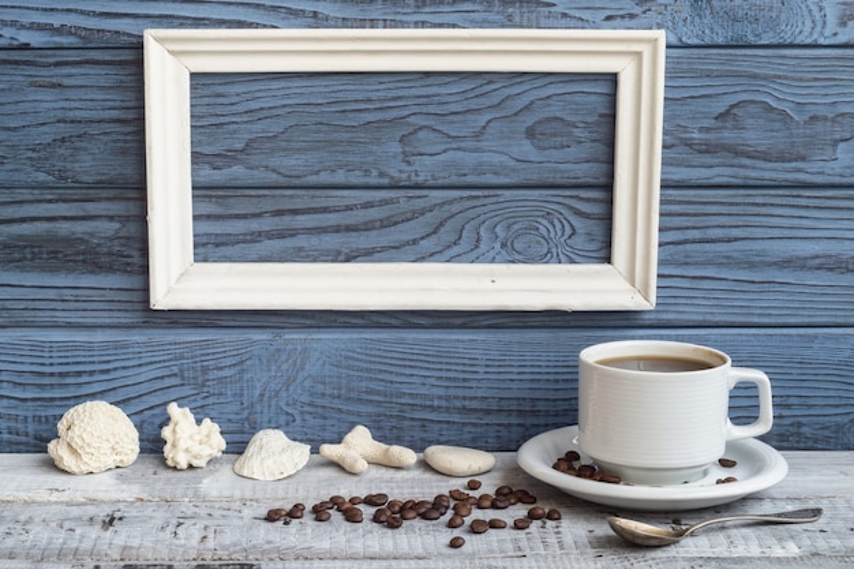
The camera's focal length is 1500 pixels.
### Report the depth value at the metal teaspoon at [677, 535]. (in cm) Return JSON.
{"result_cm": 79.8}

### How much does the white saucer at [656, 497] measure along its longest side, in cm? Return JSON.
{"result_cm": 14.6}

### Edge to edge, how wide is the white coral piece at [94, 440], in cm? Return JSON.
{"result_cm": 5.5}

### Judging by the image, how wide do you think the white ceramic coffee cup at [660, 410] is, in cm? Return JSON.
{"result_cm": 10.8}

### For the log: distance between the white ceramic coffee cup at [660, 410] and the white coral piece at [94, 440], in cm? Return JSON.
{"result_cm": 33.9}

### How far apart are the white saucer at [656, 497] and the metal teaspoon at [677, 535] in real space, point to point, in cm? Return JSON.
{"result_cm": 2.7}

